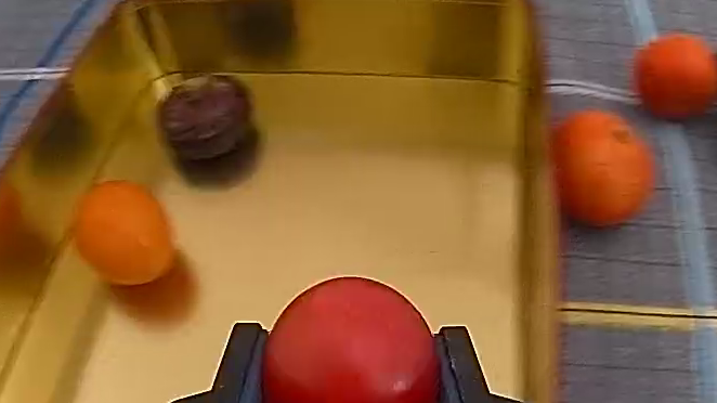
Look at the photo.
**Suppose you list the objects from nearest to farthest relative to the camera. Is the red tomato near (352, 363) listed later than the dark brown fruit near (208, 114)?
(A) yes (B) no**
B

**To put the red tomato near (352, 363) on the opposite side of the dark brown fruit near (208, 114) in the camera's view, should it be moved left or right?
(A) left (B) right**
A

**A speaker who always confuses left and right asks for 'the right one' of the red tomato near (352, 363) and the dark brown fruit near (208, 114) in this picture. Which do they actually want, the red tomato near (352, 363) or the dark brown fruit near (208, 114)?
(A) the red tomato (B) the dark brown fruit**
B

